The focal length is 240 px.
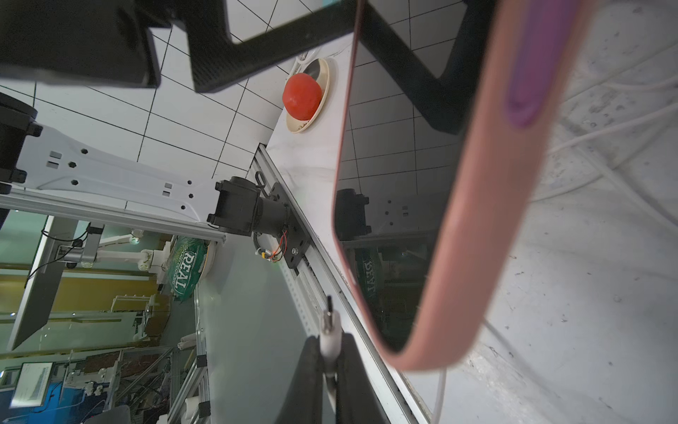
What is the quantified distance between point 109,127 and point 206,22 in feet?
2.15

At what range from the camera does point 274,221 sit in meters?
0.45

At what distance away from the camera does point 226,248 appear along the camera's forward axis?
2.426ft

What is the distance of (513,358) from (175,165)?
75.3cm

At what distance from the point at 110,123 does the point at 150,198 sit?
1.249 ft

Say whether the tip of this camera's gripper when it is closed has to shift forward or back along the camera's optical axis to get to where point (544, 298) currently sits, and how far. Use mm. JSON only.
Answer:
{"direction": "forward", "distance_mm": 81}

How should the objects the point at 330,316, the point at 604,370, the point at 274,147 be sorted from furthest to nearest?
the point at 274,147 → the point at 604,370 → the point at 330,316

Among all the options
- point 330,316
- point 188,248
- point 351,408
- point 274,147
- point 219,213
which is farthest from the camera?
point 188,248

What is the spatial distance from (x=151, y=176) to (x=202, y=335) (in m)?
0.60

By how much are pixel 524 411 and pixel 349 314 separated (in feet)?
0.61

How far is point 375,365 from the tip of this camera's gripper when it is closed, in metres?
0.21

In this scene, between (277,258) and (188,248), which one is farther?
(188,248)

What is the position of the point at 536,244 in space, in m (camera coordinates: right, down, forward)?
(0.163, 0.024, 0.186)

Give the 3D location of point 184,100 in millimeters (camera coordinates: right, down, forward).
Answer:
(-347, -251, 571)

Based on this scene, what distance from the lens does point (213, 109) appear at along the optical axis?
610 mm

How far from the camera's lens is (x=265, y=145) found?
2.369ft

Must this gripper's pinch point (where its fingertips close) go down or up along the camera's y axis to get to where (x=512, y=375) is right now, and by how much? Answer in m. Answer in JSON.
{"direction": "down", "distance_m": 0.065}

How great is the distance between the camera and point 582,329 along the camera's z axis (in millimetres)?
159

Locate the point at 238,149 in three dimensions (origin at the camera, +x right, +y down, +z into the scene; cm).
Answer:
(-26.4, -17.0, 69.4)

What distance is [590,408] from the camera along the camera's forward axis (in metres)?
0.15

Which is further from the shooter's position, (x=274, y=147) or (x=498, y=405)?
(x=274, y=147)

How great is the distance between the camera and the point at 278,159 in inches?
23.24

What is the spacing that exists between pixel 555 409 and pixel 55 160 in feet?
1.62

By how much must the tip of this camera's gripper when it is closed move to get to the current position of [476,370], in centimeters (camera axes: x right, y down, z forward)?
(12.3, 7.3, 10.3)

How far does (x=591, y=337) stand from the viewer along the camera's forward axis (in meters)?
0.15

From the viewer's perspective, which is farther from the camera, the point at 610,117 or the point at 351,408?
the point at 610,117

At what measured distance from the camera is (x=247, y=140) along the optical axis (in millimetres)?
691
